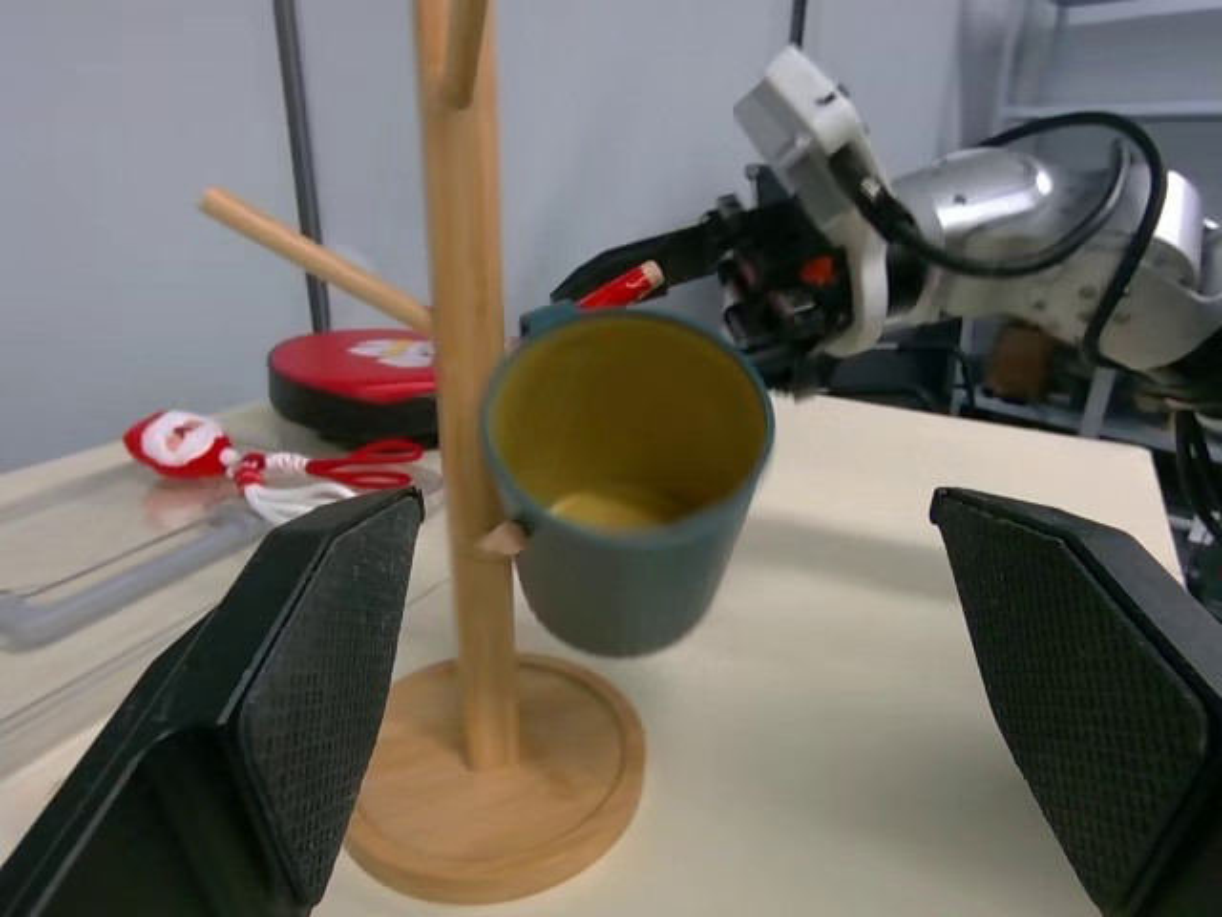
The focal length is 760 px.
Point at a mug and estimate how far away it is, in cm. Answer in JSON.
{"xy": [631, 478], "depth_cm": 27.2}
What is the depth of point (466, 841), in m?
0.26
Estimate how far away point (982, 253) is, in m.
0.29
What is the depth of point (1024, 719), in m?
0.08
